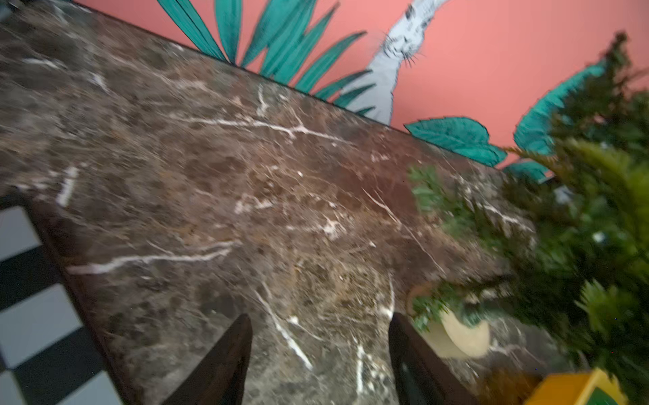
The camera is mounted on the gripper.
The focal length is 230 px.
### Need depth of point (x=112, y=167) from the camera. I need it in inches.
~8.8 inches.

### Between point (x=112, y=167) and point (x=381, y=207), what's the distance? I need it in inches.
~13.0 inches.

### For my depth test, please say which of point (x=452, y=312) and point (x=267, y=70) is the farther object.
Point (x=267, y=70).

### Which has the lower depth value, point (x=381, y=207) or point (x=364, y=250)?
Point (x=364, y=250).

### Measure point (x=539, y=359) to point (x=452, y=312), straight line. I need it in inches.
~9.2 inches.

